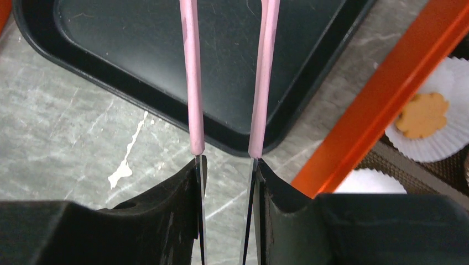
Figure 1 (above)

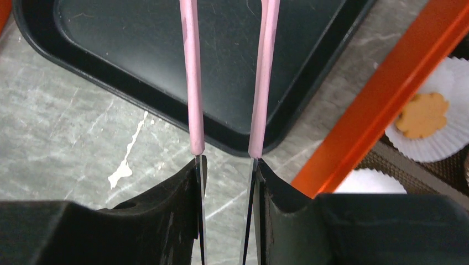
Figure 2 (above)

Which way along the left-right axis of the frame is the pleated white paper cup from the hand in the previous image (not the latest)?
Right.
